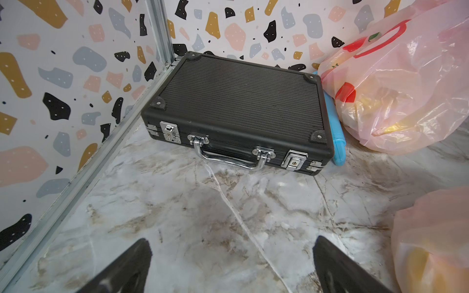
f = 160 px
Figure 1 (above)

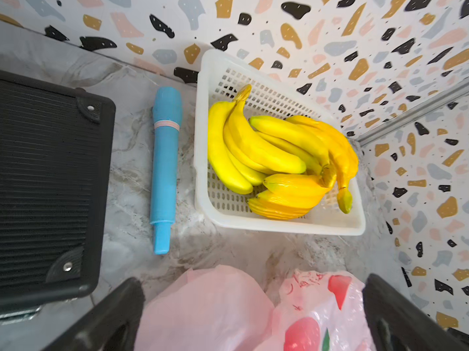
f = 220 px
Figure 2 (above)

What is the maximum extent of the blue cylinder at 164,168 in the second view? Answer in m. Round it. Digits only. 0.23
